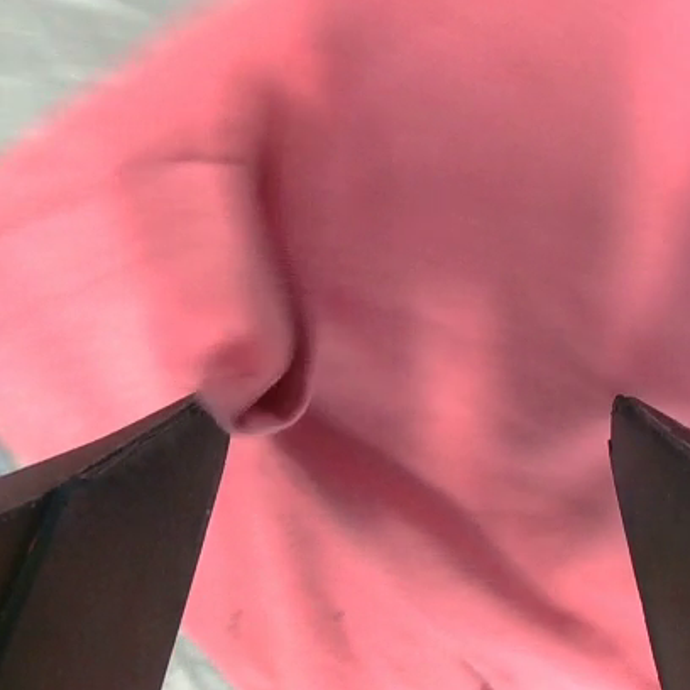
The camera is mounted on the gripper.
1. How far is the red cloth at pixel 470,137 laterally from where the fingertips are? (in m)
0.011 meters to the right
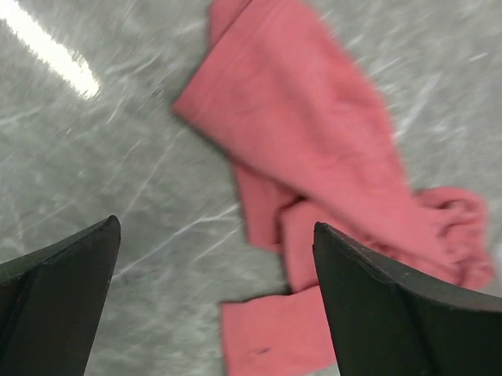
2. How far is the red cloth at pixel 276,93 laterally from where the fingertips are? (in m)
0.041 meters to the right
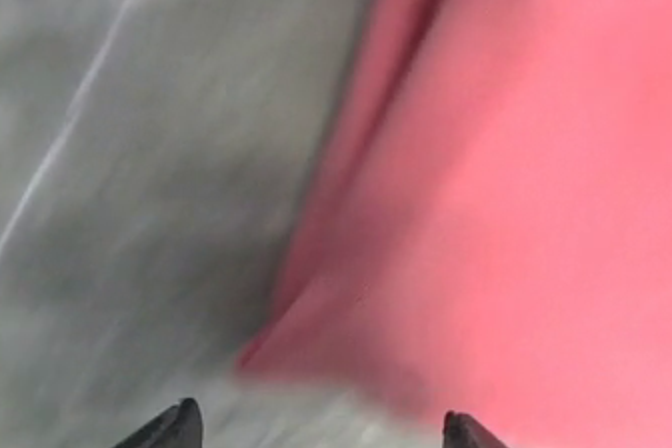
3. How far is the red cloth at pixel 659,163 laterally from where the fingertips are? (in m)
0.083 meters to the right
